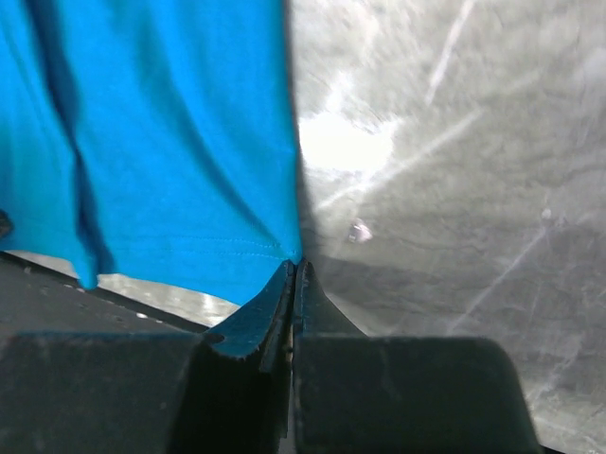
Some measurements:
> Find the distance between the spot at [229, 99] and the camera. (in millimeters) Number only.
134
> State how much farther from the camera the spot at [512, 285] is than the spot at [533, 48]. (in millimeters) Number only.
26
> the spot at [243, 274] vs the spot at [380, 84], which is further away
spot at [243, 274]
